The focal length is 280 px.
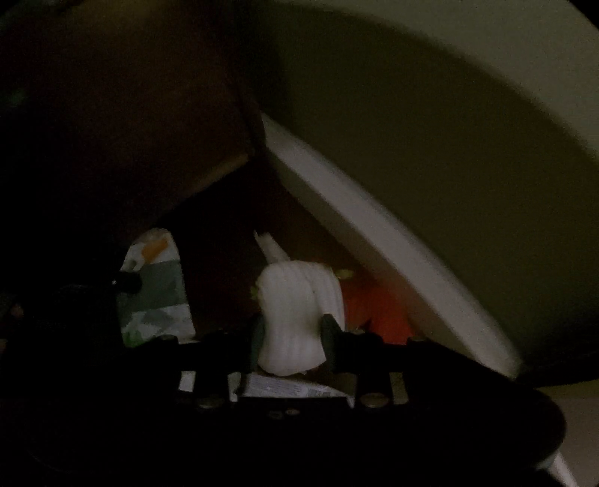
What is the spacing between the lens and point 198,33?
0.223 meters

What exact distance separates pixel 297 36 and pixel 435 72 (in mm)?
164

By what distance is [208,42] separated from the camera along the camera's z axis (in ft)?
0.783

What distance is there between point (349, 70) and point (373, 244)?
0.216 meters

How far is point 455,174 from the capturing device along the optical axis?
0.718ft

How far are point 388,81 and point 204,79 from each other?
204 mm

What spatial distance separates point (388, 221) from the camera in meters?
0.372

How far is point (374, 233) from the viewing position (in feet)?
1.220

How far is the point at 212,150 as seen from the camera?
0.373 meters

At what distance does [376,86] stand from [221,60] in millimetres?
179

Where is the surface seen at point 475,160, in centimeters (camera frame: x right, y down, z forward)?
(14.3, -7.7, 18.7)

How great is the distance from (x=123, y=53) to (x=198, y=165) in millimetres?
204

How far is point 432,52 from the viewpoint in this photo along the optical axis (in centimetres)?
14.5

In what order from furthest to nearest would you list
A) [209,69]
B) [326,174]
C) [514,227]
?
1. [326,174]
2. [209,69]
3. [514,227]

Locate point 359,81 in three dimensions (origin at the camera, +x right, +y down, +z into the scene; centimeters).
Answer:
(6.2, -16.7, 23.3)

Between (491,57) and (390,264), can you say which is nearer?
(491,57)

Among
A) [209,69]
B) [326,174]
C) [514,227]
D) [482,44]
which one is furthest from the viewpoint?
[326,174]

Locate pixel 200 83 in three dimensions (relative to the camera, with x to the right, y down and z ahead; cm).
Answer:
(-10.7, -20.1, 28.0)

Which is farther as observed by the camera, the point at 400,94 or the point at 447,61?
the point at 400,94

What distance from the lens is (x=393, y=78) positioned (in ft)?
0.649

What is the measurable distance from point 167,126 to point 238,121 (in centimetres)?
10.2

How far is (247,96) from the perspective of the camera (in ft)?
1.080

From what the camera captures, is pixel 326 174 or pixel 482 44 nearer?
pixel 482 44
